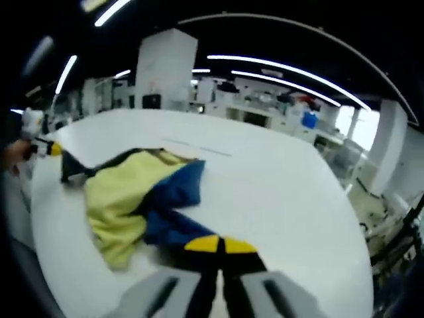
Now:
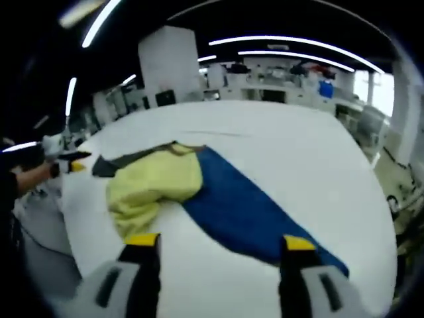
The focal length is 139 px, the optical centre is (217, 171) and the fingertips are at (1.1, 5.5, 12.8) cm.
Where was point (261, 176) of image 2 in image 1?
[240, 195]
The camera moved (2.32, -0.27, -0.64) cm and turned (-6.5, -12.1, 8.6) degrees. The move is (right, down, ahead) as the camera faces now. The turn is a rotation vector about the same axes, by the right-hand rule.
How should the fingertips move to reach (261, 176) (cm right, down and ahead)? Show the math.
Match in image 1: (240, 195)
Lens distortion: small
With the camera's turn undone = (240, 195) rotated by (6.5, 12.1, -8.6) degrees = (274, 174)
Shift in x = 274 - 261 = 13 px
Pixels from centre = 274 - 217 = 57 px
Depth = (focal length * move right - pixels from centre * move ahead) / shift = (139 * 2.32 - 57 * (-0.64)) / 13 = (322.48 - (-36.48)) / 13 = 358.96 / 13 = 27.6 cm
Right of the camera ≈ 8.9 cm
Down from the camera ≈ 1.0 cm
From the fingertips = (right, down, depth) - fingertips = (8.9, 1.0, 27.6) - (1.1, 5.5, 12.8) = (7.8, -4.5, 14.8) cm
Would the fingertips close on that exact spot? no
